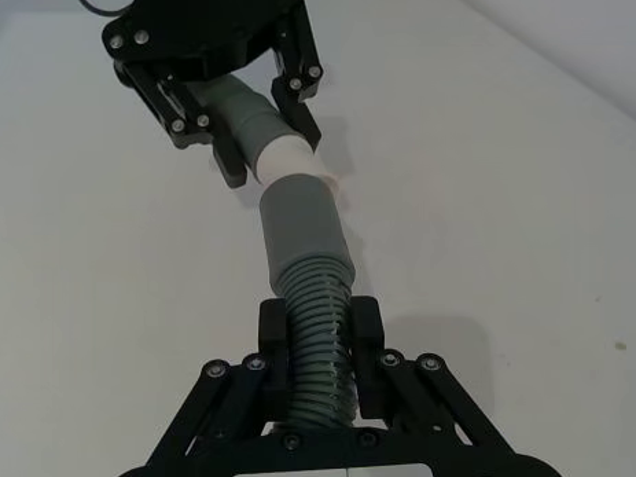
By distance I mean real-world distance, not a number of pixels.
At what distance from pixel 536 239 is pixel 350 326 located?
0.687 ft

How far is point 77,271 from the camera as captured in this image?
1.101 ft

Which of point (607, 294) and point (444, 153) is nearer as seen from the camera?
point (607, 294)

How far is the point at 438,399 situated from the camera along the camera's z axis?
14.2 centimetres

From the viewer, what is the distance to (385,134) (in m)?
0.404

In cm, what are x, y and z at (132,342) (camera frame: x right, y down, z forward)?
(-10.4, 5.9, 29.8)

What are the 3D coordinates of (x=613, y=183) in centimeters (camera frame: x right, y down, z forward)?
(19.3, -3.6, 35.9)

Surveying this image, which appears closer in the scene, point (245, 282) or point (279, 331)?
point (279, 331)

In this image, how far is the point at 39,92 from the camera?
0.471 m

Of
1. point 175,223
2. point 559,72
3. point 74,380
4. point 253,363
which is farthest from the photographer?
point 559,72

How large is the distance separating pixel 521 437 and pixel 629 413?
5.5 cm

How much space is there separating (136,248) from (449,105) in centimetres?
25.5

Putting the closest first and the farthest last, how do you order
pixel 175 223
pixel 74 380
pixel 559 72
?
pixel 74 380, pixel 175 223, pixel 559 72

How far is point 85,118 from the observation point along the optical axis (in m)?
0.441

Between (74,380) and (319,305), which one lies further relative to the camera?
(74,380)

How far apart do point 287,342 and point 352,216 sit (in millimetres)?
199

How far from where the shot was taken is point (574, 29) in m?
0.439

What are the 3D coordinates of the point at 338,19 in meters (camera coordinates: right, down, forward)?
(0.019, -0.207, 0.519)

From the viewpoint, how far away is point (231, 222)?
356 mm

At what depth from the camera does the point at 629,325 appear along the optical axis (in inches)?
11.53

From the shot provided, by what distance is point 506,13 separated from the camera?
1.614 ft

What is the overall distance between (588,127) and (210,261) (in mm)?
284

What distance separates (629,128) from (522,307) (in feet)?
0.596
